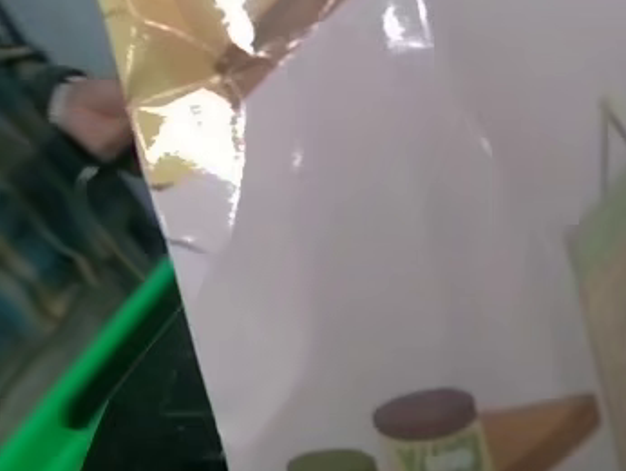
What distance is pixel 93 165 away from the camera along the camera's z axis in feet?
2.30

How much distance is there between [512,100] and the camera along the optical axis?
57mm

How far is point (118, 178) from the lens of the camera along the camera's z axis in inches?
28.24

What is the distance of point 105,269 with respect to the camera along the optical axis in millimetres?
650

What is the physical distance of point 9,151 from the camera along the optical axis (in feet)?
1.98

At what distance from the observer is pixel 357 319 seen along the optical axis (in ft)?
0.19

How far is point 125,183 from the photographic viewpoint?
28.56 inches

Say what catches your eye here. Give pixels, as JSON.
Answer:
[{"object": "carton", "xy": [438, 230]}]

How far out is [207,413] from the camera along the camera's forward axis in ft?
0.21
